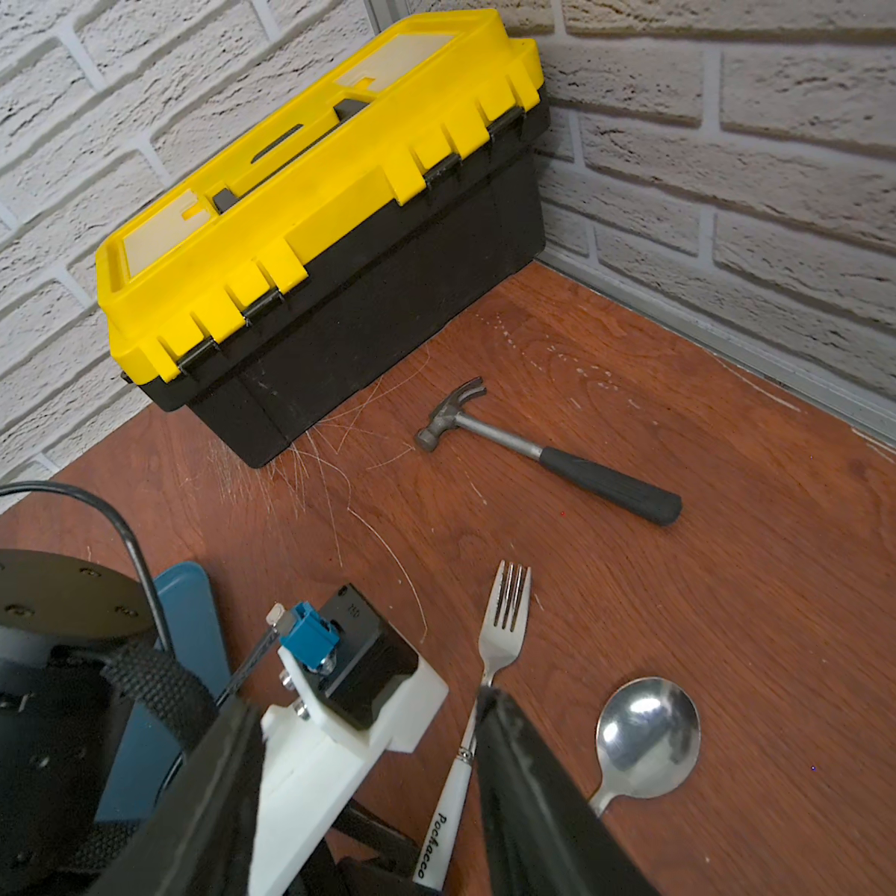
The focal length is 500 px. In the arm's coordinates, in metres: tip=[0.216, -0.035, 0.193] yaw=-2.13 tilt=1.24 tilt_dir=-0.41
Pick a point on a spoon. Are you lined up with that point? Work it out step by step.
Spoon: at (648, 726)
Where the gripper would land if lowered straight down: (543, 846)
Offset right in the picture ≈ 0.056 m
Offset up in the picture ≈ 0.039 m
Picture right, in the arm's axes = (cos(yaw), sin(yaw)) = (cos(-2.13), sin(-2.13)) = (-0.531, -0.848)
Picture up, in the arm's axes = (-sin(yaw), cos(yaw)) = (0.848, -0.531)
Move = offset right × picture right + offset up × picture up = 0.056 × (-0.531, -0.848) + 0.039 × (0.848, -0.531) = (0.003, -0.068) m
Target = tip + move = (0.216, -0.035) + (0.003, -0.068) = (0.219, -0.103) m
Length of the move = √(0.003² + (-0.068)²) = 0.068 m
Lined up (within 0.02 m)? 0.068 ≥ 0.02, so no
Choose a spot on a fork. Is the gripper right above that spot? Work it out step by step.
Fork: at (504, 626)
Where the gripper would land if lowered straight down: (543, 846)
Offset right in the picture ≈ -0.001 m
Offset up in the picture ≈ 0.092 m
Picture right, in the arm's axes = (cos(yaw), sin(yaw)) = (cos(-2.13), sin(-2.13)) = (-0.531, -0.848)
Picture up, in the arm's axes = (-sin(yaw), cos(yaw)) = (0.848, -0.531)
Move = offset right × picture right + offset up × picture up = -0.001 × (-0.531, -0.848) + 0.092 × (0.848, -0.531) = (0.079, -0.048) m
Target = tip + move = (0.216, -0.035) + (0.079, -0.048) = (0.295, -0.083) m
Length of the move = √(0.079² + (-0.048)²) = 0.092 m
Lined up (within 0.02 m)? 0.092 ≥ 0.02, so no
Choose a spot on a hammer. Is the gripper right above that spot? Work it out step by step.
Hammer: at (629, 493)
Where the gripper would land if lowered straight down: (543, 846)
Offset right in the picture ≈ 0.082 m
Offset up in the picture ≈ 0.146 m
Picture right, in the arm's axes = (cos(yaw), sin(yaw)) = (cos(-2.13), sin(-2.13)) = (-0.531, -0.848)
Picture up, in the arm's axes = (-sin(yaw), cos(yaw)) = (0.848, -0.531)
Move = offset right × picture right + offset up × picture up = 0.082 × (-0.531, -0.848) + 0.146 × (0.848, -0.531) = (0.080, -0.147) m
Target = tip + move = (0.216, -0.035) + (0.080, -0.147) = (0.296, -0.182) m
Length of the move = √(0.080² + (-0.147)²) = 0.167 m
Lined up (within 0.02 m)? 0.167 ≥ 0.02, so no
